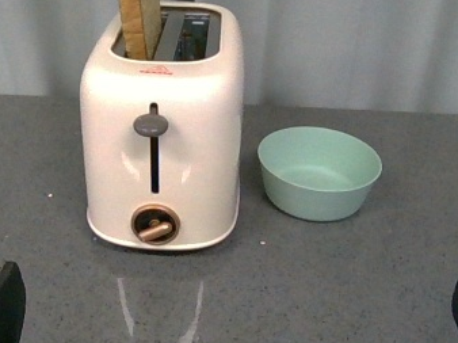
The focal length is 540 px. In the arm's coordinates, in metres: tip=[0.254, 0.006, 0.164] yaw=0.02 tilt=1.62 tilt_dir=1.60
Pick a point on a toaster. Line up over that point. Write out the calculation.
Toaster: pixel (161, 117)
Going straight down, the gripper lands: below the picture
Gap right in the picture: about -0.025 m
Gap up in the picture: about 0.273 m
Picture right, in the arm's axes = (cos(yaw), sin(yaw)) = (cos(0.02), sin(0.02)) = (1.000, 0.020)
Picture up, in the arm's axes = (-sin(yaw), cos(yaw)) = (-0.020, 1.000)
Move = gap right * picture right + gap up * picture up = -0.025 * (1.000, 0.020) + 0.273 * (-0.020, 1.000) = (-0.030, 0.273) m
Goal = tip + move = (0.254, 0.006) + (-0.030, 0.273) = (0.224, 0.279) m
Length of the move = sqrt((-0.030)^2 + 0.273^2) = 0.275 m
Lined up before the move (within 0.02 m)? 0.275 >= 0.02, so no
